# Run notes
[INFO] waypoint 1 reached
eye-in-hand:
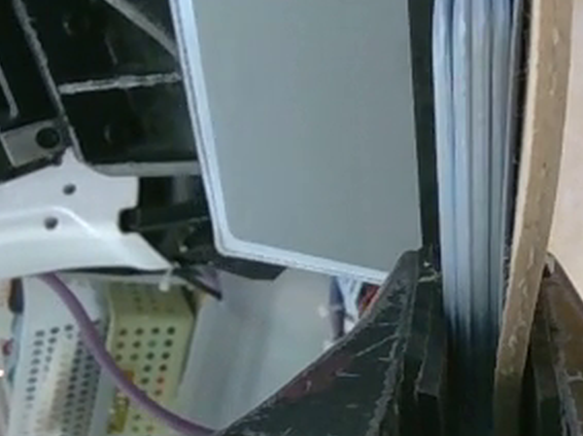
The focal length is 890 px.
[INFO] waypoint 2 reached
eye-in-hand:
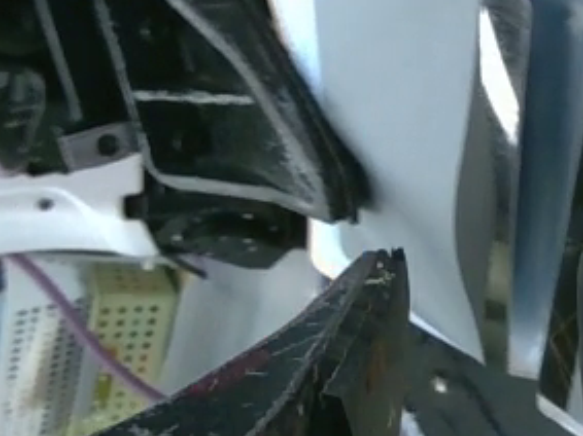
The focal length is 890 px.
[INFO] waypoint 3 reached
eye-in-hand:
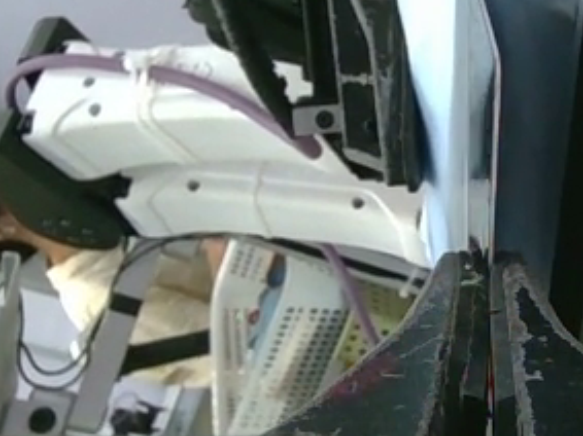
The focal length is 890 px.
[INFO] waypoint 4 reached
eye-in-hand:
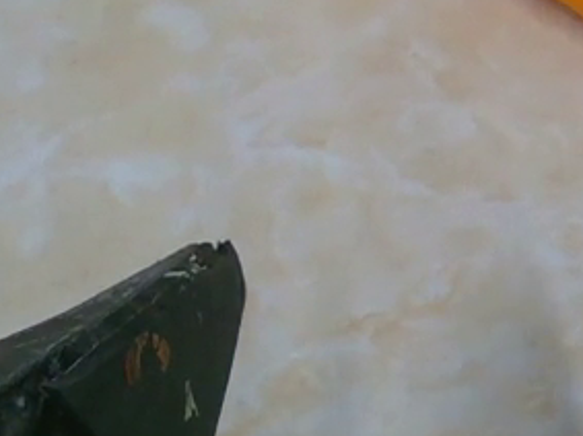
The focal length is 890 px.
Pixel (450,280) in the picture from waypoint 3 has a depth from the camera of 121mm.
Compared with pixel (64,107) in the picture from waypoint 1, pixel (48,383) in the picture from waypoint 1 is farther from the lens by 734mm.
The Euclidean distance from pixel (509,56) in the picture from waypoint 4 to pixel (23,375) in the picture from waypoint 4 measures 213mm.
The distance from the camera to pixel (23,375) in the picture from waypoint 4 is 100mm.
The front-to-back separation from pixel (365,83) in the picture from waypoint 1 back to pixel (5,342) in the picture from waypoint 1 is 994mm.
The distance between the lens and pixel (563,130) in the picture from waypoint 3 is 157mm.
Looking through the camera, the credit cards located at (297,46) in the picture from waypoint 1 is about 176mm away.
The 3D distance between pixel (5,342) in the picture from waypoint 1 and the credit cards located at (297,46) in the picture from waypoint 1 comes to 1057mm.
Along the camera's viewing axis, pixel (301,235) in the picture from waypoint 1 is 201mm out.
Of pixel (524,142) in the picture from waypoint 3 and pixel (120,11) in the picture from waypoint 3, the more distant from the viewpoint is pixel (120,11) in the picture from waypoint 3.
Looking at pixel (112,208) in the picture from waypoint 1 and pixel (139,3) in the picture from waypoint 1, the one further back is pixel (112,208) in the picture from waypoint 1.
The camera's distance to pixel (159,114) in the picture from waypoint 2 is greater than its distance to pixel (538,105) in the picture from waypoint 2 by 102mm.
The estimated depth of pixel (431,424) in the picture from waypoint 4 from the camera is 221mm.
